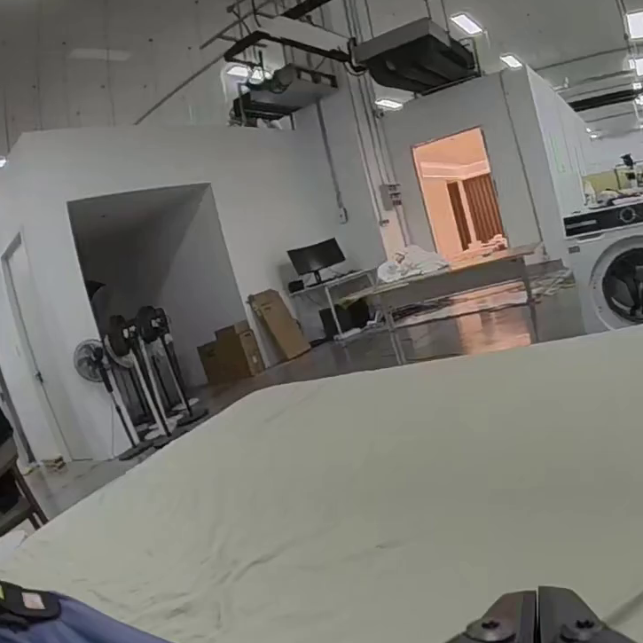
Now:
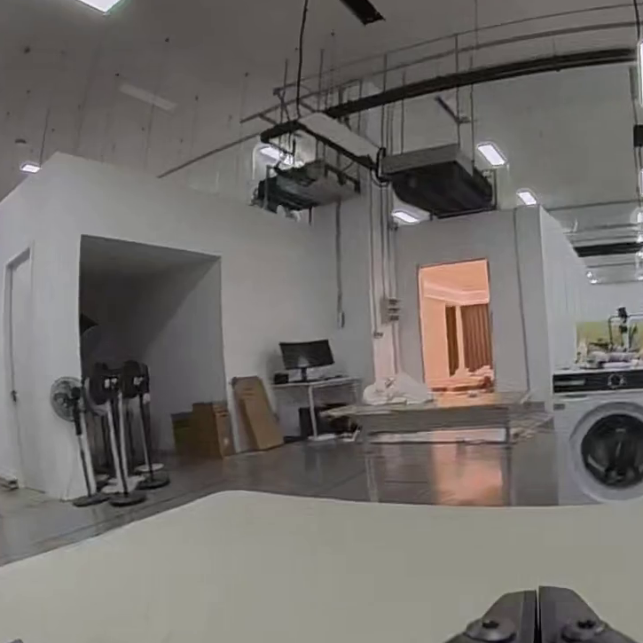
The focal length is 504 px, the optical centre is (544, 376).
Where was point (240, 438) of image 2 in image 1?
[268, 352]
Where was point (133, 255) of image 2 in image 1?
[123, 207]
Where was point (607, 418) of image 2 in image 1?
[625, 254]
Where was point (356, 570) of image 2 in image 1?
[390, 424]
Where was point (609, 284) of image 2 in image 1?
[611, 136]
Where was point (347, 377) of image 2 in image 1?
[361, 270]
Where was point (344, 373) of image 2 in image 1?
[357, 267]
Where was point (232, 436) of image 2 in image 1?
[260, 353]
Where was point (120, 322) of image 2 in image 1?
[126, 275]
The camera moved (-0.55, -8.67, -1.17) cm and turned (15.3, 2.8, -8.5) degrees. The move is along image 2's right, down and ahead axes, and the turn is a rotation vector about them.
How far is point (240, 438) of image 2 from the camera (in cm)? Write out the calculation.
In image 1: (268, 352)
Lens distortion: too large to triangulate
Depth ~ 531.2 cm
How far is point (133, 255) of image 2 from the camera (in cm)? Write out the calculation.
In image 1: (123, 207)
Lens distortion: too large to triangulate
Depth ~ 432.0 cm
